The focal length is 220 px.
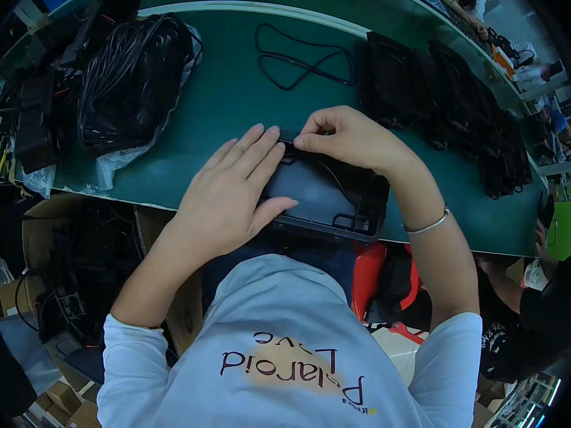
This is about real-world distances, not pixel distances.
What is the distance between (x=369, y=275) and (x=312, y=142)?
0.543 metres

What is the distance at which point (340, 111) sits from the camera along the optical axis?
0.210 meters

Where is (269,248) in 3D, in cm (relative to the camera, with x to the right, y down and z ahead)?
(-3.7, 7.7, 48.9)

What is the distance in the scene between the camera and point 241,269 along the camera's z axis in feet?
1.445

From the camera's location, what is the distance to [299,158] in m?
0.282

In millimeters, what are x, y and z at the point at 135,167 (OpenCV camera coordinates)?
(-221, -70, 262)

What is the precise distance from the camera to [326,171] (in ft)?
0.908

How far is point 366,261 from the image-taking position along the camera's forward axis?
639mm

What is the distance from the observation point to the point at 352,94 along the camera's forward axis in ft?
1.043

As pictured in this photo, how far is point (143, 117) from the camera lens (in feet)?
0.687

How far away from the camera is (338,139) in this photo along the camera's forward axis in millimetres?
209

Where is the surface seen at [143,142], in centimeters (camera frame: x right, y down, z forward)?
(-18.3, -9.3, 22.8)

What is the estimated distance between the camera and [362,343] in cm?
24.2

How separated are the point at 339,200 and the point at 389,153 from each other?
0.105m
